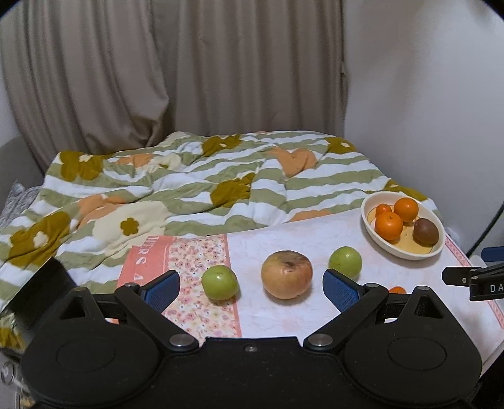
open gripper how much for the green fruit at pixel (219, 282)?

4.9 cm

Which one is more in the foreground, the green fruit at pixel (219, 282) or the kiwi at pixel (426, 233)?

the green fruit

